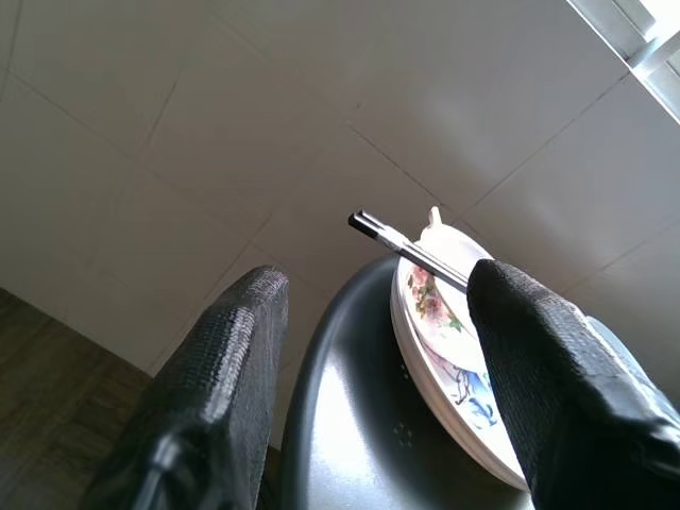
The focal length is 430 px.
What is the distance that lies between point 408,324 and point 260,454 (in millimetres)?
215

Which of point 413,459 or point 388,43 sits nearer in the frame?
point 413,459

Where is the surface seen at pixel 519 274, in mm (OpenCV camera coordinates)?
(36, 5, 88)

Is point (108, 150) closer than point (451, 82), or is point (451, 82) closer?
point (451, 82)

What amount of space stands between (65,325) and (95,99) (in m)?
0.518

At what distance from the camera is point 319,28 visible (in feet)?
1.444

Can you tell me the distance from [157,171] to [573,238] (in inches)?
21.22

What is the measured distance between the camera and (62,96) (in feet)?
1.775

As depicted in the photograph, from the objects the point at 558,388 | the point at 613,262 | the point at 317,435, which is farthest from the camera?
the point at 613,262

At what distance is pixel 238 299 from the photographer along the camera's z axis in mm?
77

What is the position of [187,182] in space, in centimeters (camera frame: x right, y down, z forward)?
(-20.6, -9.0, 57.6)

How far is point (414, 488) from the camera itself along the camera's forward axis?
0.237 meters

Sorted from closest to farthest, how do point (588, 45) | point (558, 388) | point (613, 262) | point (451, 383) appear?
point (558, 388), point (451, 383), point (588, 45), point (613, 262)

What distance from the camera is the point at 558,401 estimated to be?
0.202 feet

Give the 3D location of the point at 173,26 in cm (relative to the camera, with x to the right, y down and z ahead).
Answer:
(-18.1, -24.1, 46.4)

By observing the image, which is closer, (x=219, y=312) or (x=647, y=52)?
(x=219, y=312)

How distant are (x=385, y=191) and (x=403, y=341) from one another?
0.922 ft

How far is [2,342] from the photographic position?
0.789 m

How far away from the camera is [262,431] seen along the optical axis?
7.2 centimetres

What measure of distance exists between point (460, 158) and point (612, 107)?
15.6 centimetres

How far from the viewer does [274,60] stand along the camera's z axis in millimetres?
465

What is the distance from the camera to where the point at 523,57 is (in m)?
0.426

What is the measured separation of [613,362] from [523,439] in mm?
22
